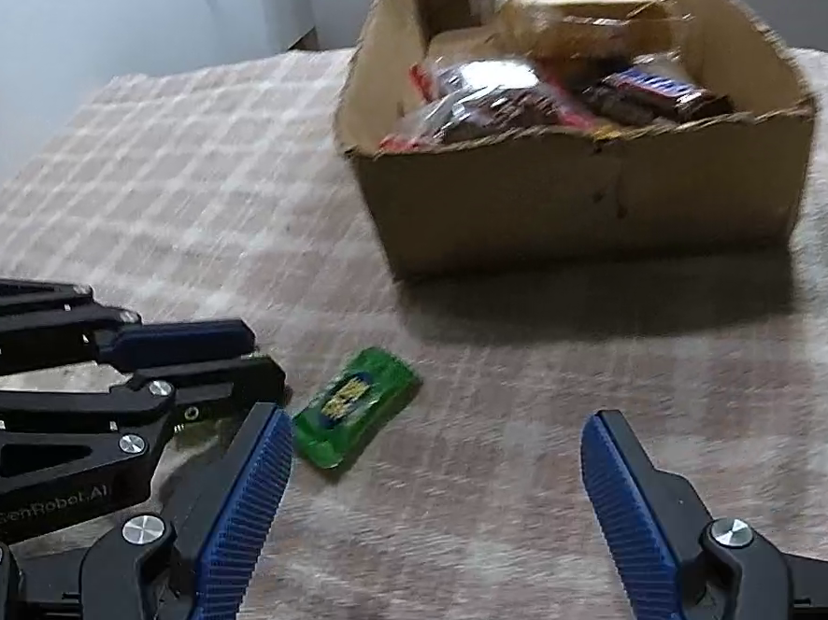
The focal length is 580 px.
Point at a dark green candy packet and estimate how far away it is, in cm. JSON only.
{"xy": [336, 424], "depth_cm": 17.1}
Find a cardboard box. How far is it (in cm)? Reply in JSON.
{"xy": [519, 196], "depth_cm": 17.4}
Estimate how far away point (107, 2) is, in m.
0.496
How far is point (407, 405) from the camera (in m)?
0.177
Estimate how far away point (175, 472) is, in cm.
17.4
